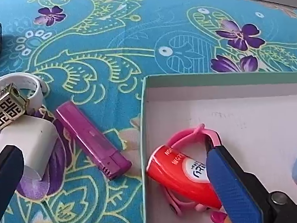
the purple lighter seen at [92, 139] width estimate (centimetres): 1.9
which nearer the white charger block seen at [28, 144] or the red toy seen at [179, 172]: red toy
